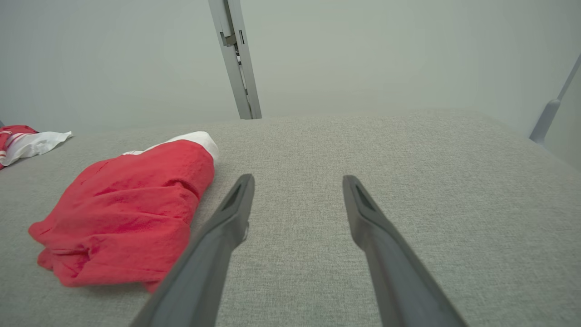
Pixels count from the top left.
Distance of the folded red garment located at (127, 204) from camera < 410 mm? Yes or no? Yes.
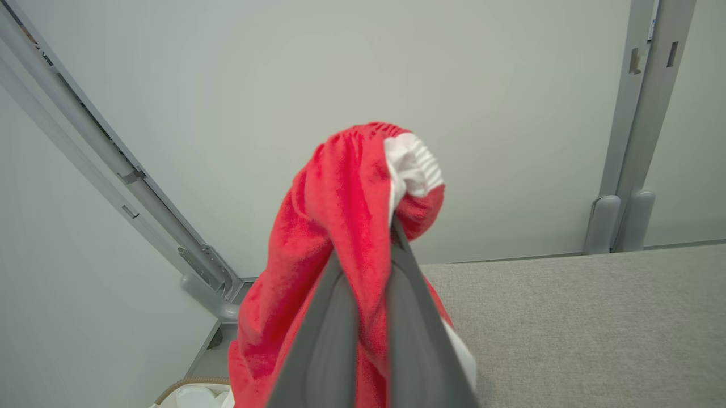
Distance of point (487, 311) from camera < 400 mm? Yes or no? Yes.
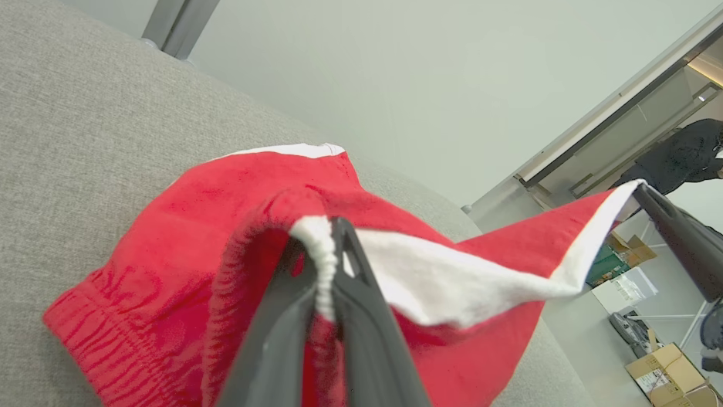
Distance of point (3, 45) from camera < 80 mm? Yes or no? No.
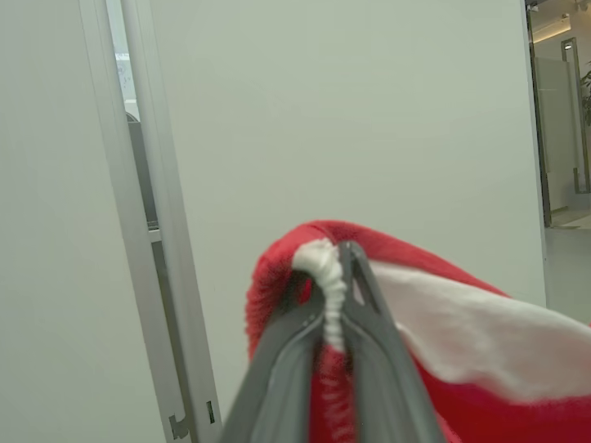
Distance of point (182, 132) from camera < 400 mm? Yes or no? No.
